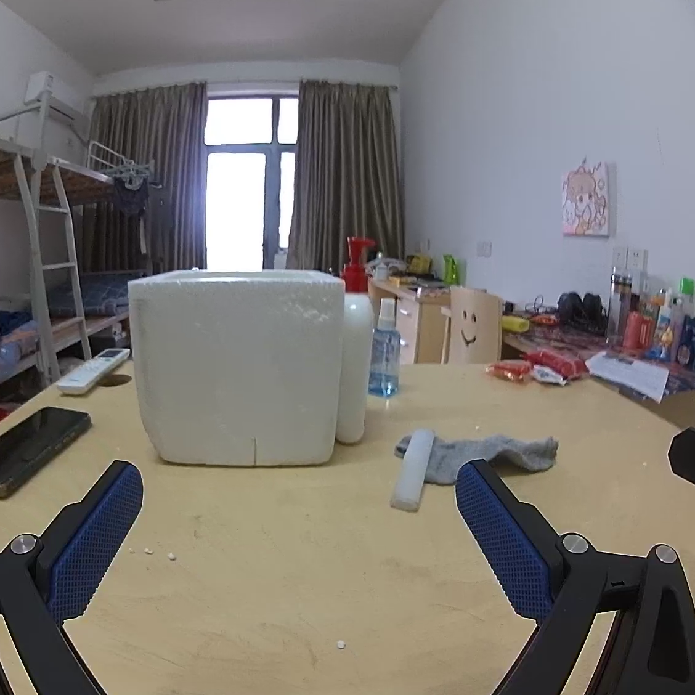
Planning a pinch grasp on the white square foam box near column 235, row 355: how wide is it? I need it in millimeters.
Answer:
The white square foam box near column 235, row 355: about 168 mm.
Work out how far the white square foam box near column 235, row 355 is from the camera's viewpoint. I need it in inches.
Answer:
Close to 12 in.
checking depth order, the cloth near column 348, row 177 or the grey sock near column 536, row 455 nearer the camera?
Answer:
The grey sock is closer to the camera.
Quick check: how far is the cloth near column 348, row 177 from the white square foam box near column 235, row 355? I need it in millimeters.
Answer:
Somewhere around 3664 mm.
